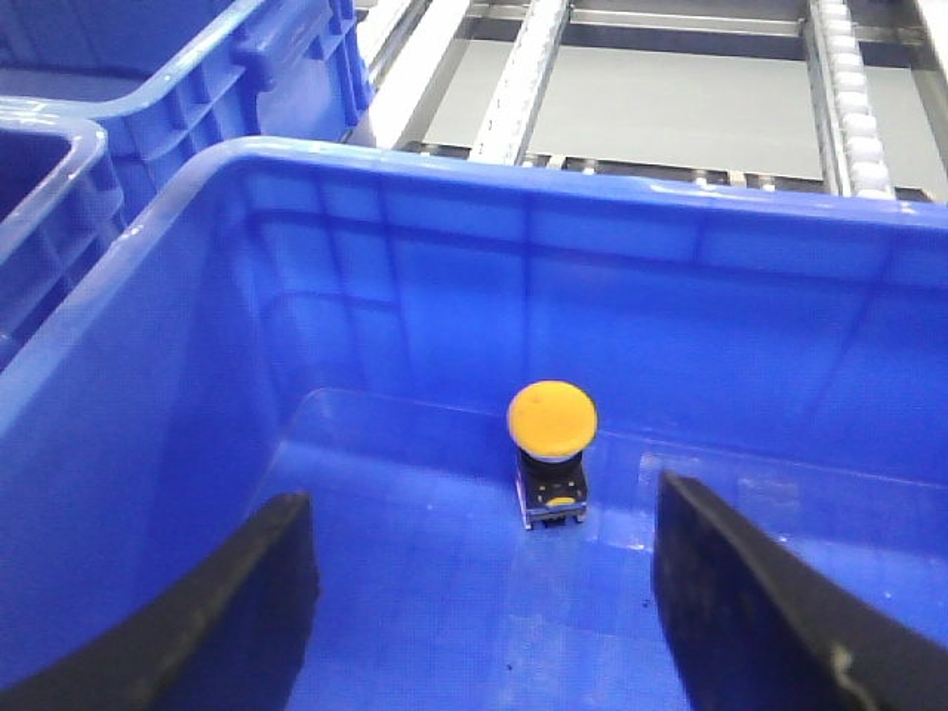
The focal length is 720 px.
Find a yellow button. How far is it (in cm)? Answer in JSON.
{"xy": [551, 415], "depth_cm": 30.2}
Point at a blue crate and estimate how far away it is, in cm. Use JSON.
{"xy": [320, 317], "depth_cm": 36.4}
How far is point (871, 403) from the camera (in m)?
0.322
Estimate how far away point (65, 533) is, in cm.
23.9
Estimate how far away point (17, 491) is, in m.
0.216
